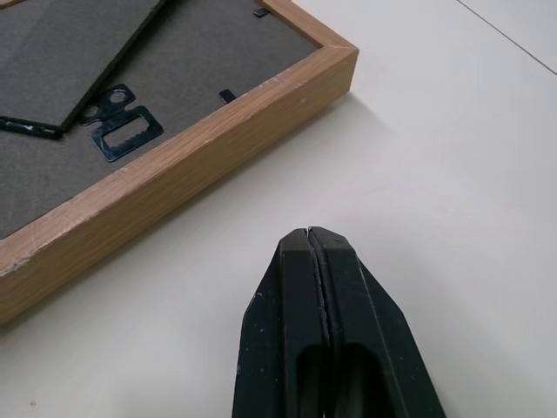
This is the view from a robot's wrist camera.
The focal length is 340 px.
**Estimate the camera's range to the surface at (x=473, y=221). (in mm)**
120mm

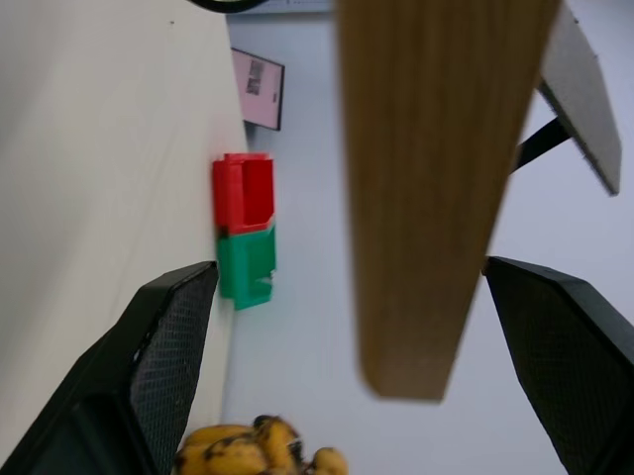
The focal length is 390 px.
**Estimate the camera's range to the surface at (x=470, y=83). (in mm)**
70mm

